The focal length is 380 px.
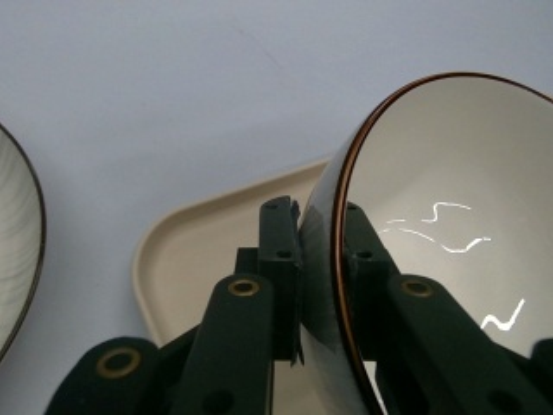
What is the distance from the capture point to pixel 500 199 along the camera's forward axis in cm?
11.8

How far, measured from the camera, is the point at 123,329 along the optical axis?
15.8cm

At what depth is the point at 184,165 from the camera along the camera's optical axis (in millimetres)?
208

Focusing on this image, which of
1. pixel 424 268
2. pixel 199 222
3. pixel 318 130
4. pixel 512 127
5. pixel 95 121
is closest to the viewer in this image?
pixel 512 127

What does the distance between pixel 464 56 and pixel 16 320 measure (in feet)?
1.259

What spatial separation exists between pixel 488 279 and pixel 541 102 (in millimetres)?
56

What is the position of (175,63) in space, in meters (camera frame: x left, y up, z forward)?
(0.067, 0.095, 0.246)

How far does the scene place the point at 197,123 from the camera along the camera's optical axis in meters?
0.226

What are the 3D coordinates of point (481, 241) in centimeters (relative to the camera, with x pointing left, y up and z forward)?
(-6.7, -1.1, 12.3)

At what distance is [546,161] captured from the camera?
4.31 inches

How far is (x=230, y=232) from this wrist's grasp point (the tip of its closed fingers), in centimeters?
8.4

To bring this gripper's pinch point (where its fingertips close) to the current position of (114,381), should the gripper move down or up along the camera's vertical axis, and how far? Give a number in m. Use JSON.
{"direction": "down", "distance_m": 0.017}

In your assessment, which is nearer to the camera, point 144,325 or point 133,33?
point 144,325

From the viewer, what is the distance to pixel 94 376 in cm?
5.2

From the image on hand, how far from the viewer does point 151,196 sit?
0.193 m

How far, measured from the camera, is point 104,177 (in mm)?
192

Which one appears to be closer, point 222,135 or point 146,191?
point 146,191

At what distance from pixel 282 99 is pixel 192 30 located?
0.085 metres

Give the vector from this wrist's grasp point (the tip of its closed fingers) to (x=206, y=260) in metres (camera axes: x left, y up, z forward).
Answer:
(0.041, -0.018, 0.067)

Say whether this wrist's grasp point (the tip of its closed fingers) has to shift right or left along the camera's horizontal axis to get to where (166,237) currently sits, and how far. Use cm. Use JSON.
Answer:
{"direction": "left", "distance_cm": 6.0}

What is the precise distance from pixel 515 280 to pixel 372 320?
78 millimetres

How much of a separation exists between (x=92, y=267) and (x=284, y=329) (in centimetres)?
12.9

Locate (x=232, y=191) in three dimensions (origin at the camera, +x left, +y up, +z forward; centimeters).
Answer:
(2.3, 0.8, 19.2)

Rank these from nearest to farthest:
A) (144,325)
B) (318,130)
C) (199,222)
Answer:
(144,325)
(199,222)
(318,130)

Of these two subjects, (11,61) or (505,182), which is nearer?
(505,182)

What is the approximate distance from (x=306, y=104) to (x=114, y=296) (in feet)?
0.562

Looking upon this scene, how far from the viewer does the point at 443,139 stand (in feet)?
0.361
